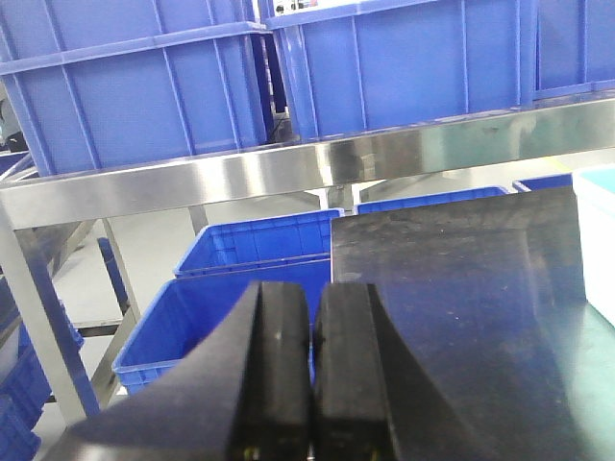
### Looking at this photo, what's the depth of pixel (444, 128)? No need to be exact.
57 centimetres.

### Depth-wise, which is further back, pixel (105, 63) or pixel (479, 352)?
Pixel (105, 63).

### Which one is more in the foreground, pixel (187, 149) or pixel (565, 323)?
Pixel (565, 323).

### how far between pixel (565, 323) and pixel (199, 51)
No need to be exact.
50 centimetres.

